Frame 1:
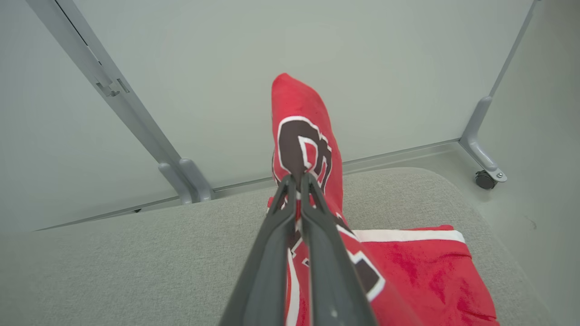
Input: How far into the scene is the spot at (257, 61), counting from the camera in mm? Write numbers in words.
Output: five hundred thirteen millimetres
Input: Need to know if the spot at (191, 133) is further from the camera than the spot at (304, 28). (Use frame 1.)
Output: yep
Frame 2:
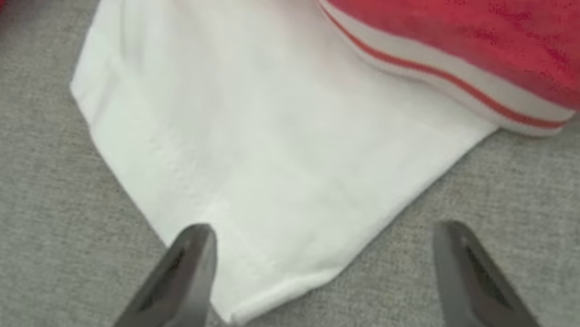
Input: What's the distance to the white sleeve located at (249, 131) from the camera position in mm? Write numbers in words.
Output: one hundred thirty-nine millimetres
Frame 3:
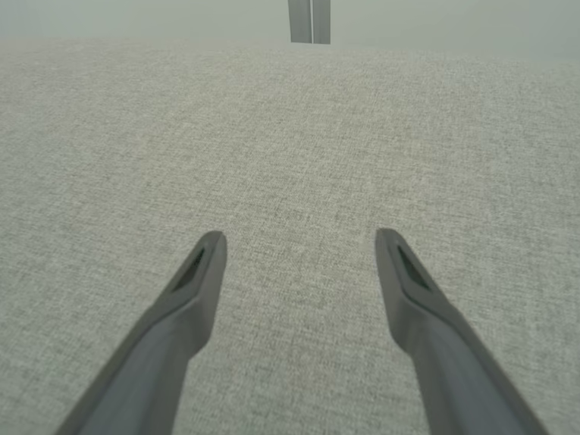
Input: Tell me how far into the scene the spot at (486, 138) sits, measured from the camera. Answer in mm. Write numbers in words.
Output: two hundred two millimetres
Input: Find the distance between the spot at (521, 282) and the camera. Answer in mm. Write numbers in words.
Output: one hundred forty millimetres
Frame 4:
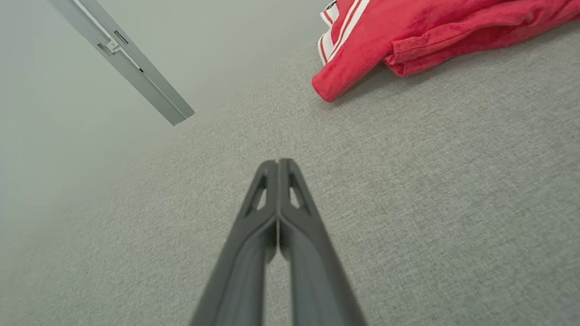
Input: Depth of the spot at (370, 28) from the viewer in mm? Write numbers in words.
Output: two hundred fifty-seven millimetres
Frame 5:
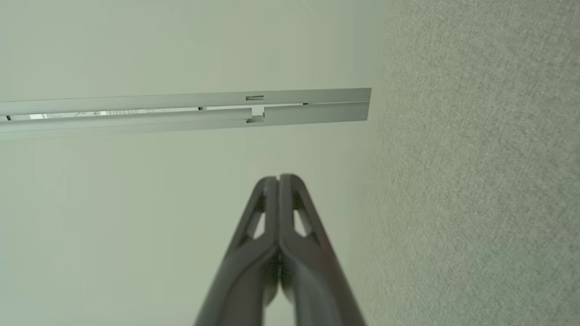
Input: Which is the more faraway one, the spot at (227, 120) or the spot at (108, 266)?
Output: the spot at (108, 266)
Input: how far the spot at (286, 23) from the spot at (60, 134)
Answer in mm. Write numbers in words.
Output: four hundred eighteen millimetres
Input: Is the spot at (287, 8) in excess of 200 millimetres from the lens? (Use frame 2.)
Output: nope
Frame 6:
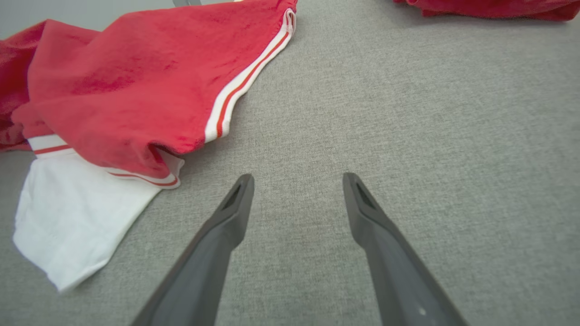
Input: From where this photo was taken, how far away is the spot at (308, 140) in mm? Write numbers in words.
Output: one hundred forty-nine millimetres
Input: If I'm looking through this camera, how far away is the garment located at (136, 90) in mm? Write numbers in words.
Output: one hundred seventy-three millimetres
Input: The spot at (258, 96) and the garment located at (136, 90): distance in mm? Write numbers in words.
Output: ninety-five millimetres
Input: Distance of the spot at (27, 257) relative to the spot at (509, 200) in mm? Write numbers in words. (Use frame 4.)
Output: five hundred fifty-three millimetres
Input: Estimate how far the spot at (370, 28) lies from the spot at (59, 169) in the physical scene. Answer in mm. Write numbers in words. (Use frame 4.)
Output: nine hundred twenty-nine millimetres
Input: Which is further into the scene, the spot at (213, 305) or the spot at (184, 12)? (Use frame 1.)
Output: the spot at (184, 12)
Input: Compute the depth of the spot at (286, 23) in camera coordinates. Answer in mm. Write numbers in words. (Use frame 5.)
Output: five hundred ninety millimetres
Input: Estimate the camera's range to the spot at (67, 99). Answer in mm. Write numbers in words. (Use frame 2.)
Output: one hundred seventy-two millimetres
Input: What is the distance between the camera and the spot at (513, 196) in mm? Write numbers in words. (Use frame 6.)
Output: one hundred nine millimetres
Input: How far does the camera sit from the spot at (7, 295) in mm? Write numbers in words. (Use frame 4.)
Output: three hundred sixty-nine millimetres
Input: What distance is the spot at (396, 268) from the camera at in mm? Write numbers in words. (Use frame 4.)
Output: one hundred seventy-nine millimetres
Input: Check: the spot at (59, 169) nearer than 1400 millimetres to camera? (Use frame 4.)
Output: yep
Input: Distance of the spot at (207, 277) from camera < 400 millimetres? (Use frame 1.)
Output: yep
